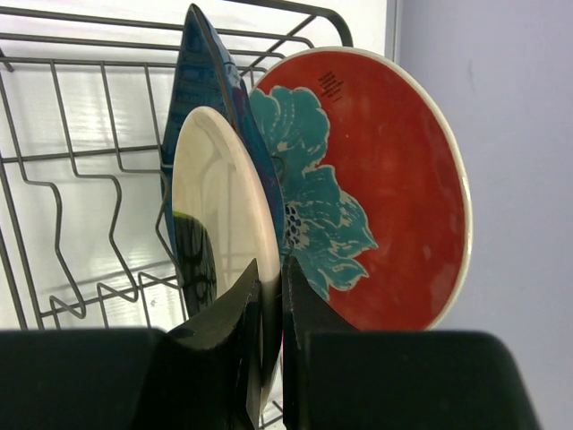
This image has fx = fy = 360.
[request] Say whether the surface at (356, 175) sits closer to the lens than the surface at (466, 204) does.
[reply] No.
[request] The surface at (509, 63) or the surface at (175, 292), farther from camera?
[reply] The surface at (509, 63).
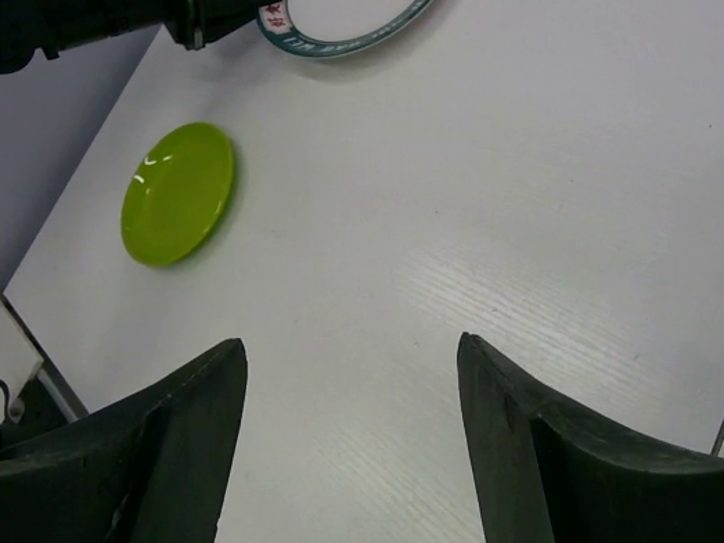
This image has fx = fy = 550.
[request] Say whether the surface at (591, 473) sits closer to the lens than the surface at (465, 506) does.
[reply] Yes.
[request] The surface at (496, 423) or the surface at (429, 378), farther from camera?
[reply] The surface at (429, 378).
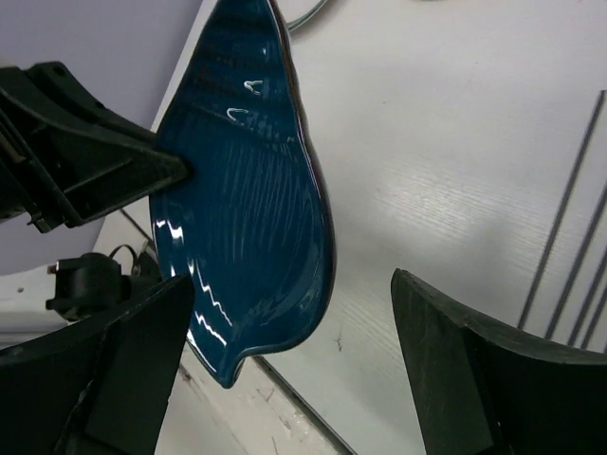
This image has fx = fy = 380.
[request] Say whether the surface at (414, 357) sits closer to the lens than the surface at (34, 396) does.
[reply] No.
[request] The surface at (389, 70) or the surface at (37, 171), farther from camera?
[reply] The surface at (389, 70).
